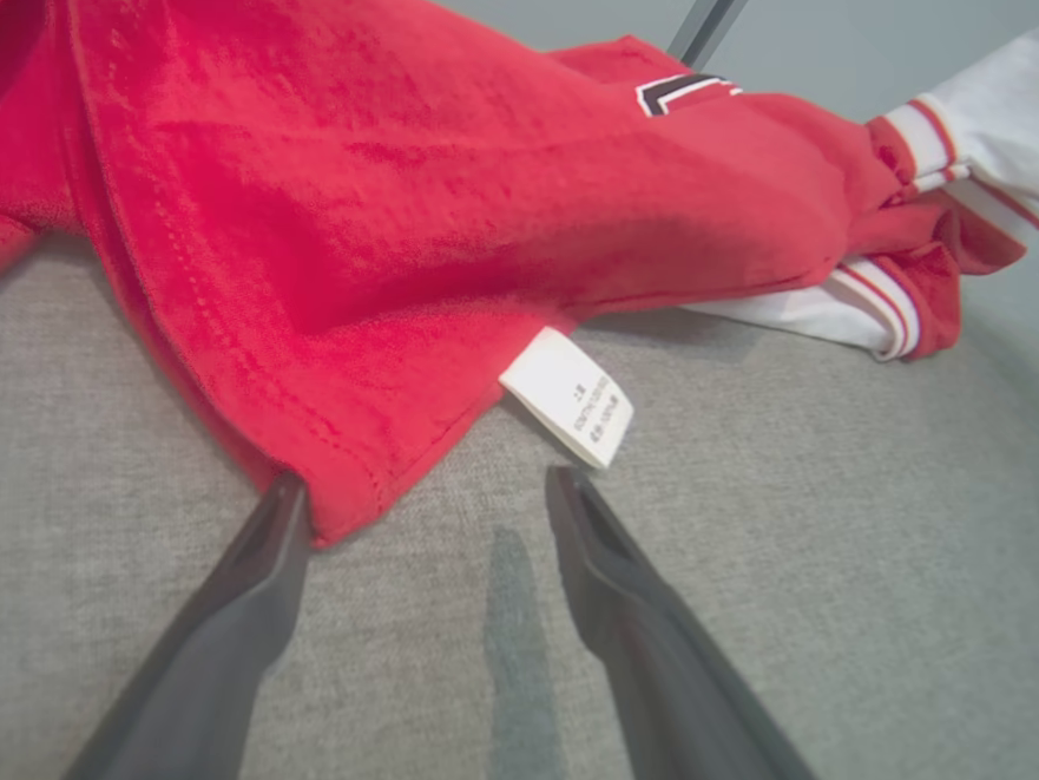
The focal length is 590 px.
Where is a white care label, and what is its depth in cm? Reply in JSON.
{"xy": [553, 377], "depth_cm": 13.7}
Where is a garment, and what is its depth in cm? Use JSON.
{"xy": [1004, 141], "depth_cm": 19.6}
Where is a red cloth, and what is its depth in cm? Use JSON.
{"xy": [370, 190], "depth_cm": 11.6}
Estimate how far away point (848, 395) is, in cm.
19.3
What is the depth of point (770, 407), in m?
0.172
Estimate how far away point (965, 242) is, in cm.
21.8
